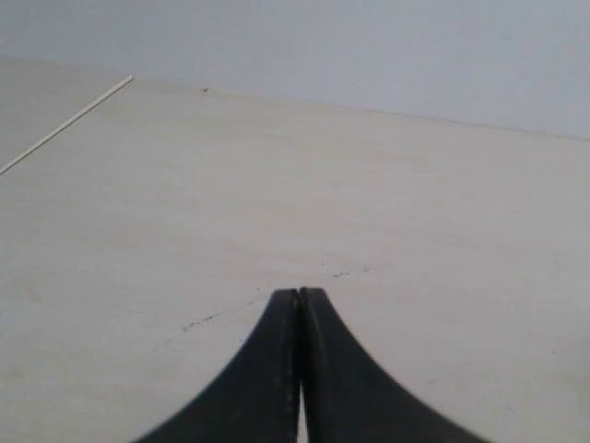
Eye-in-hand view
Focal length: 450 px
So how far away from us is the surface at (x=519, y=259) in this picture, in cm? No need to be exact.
It's about 42 centimeters away.
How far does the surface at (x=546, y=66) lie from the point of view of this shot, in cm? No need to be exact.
Its depth is about 59 centimeters.
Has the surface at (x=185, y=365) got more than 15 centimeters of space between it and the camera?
yes
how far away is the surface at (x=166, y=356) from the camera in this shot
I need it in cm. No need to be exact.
31 centimeters.
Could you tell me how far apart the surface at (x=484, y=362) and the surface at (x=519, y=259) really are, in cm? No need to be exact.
I get 13 centimeters.
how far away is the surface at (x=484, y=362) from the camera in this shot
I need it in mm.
321 millimeters, roughly.
